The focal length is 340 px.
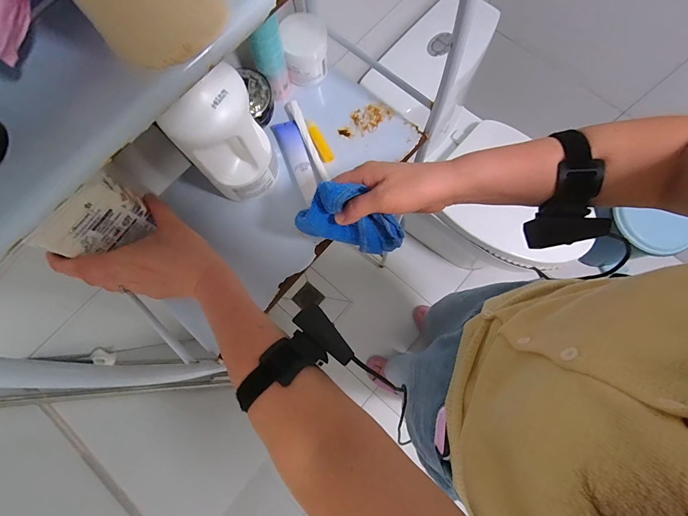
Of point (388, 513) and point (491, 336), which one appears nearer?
point (388, 513)

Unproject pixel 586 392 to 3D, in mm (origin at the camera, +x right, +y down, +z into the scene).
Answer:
(159, 88, 222)

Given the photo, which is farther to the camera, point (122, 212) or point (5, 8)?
point (122, 212)

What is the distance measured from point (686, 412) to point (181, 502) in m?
0.66

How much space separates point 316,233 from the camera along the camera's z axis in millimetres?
391

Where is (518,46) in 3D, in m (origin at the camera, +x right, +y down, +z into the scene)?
(0.586, -0.711, 1.138)

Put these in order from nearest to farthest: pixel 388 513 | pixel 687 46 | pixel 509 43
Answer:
pixel 388 513
pixel 687 46
pixel 509 43

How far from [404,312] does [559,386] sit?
109.8 centimetres

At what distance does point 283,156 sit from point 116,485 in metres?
0.55

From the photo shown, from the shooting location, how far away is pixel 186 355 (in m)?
0.40

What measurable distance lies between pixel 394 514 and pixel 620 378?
0.541 feet

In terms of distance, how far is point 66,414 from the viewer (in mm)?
528

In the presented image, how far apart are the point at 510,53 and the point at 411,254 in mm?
783

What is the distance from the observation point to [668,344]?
208mm

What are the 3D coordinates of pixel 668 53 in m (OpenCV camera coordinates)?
(0.908, -0.574, 0.949)

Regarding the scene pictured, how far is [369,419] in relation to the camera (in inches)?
11.86

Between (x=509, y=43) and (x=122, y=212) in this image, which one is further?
(x=509, y=43)

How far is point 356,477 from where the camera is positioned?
0.23m

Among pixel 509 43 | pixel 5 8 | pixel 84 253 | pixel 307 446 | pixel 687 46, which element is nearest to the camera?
pixel 5 8

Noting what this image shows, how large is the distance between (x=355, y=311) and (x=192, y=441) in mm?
777

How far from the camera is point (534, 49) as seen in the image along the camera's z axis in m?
1.12

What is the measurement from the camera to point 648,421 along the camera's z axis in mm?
183

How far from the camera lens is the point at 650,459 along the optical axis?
0.541 ft
